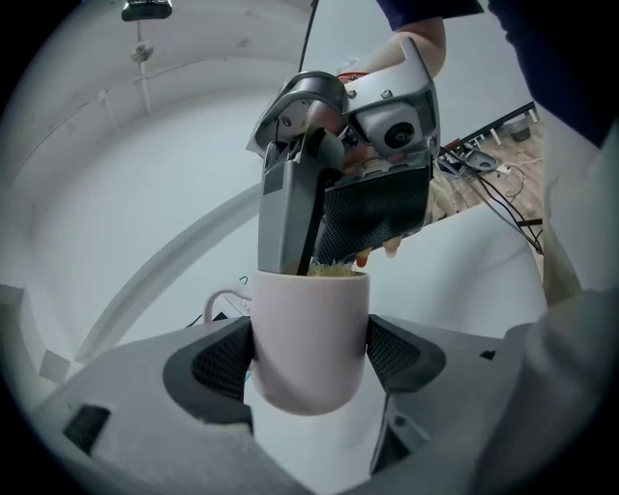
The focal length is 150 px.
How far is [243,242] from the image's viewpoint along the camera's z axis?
0.98 meters

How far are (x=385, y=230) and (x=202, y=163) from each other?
50.44 inches

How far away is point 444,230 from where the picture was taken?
27.9 centimetres

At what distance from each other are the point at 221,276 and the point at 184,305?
0.31 m

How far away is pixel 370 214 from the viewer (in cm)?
11.9

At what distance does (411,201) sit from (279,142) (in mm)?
124

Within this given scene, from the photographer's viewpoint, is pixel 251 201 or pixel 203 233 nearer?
pixel 203 233

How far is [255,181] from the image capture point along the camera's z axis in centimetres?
100.2

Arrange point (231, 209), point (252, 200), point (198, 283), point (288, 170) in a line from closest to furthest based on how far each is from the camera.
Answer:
1. point (288, 170)
2. point (198, 283)
3. point (231, 209)
4. point (252, 200)

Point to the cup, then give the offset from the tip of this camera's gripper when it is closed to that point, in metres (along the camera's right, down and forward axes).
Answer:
(309, 328), offset (-0.008, -0.024, -0.063)

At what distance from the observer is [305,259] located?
97 mm

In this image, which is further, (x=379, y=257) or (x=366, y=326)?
(x=379, y=257)

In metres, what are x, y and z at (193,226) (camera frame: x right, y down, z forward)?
(-0.719, -0.119, 0.769)

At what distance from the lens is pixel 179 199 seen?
0.73m

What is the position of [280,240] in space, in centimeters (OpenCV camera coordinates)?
(-1.9, -0.4, 9.3)

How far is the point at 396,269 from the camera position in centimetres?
33.2

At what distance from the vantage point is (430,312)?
0.18 metres

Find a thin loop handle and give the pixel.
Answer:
[228,295]

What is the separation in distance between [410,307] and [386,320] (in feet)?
0.76
